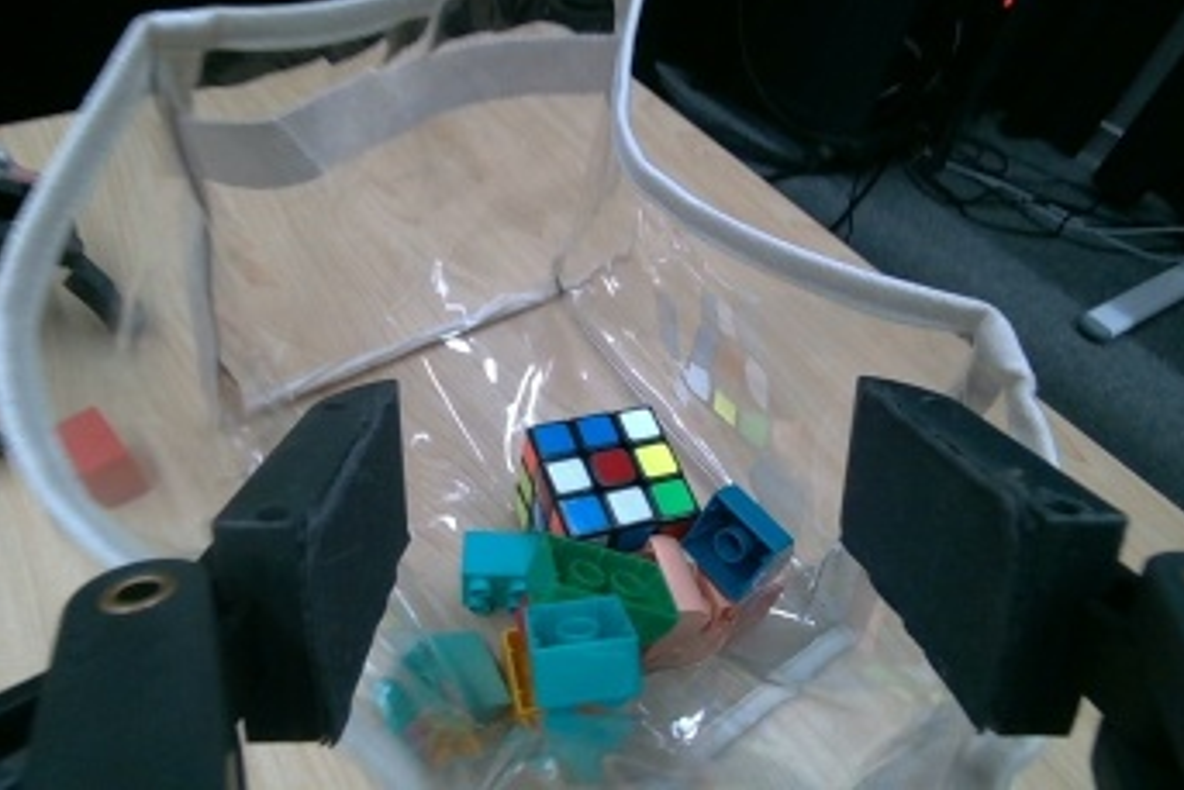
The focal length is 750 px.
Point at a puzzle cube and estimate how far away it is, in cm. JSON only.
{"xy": [736, 539], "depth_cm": 28.6}
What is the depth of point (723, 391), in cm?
41.2
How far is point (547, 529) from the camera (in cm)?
30.5
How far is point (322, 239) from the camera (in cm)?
45.3
